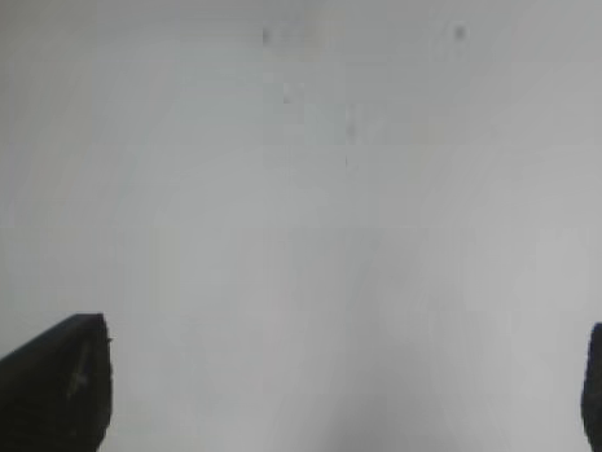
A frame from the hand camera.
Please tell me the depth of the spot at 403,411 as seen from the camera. 33.6 cm
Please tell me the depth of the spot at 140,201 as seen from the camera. 32.0 cm
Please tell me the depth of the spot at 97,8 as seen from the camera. 29.8 cm
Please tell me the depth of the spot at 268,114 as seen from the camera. 30.3 cm
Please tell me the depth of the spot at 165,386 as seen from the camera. 34.4 cm
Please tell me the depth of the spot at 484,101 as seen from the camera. 29.2 cm
